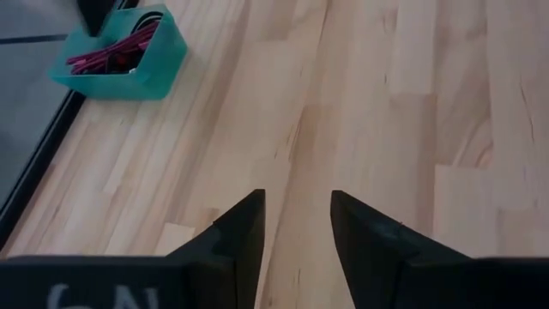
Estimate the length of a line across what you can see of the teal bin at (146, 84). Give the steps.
Physical span ≈ 19.8 cm
Edge pixels: (62, 51), (186, 51)
Span in the image = 186 − 62 = 124 px
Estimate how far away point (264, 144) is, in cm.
32.7
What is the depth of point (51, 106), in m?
2.070
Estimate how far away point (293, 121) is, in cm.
32.8
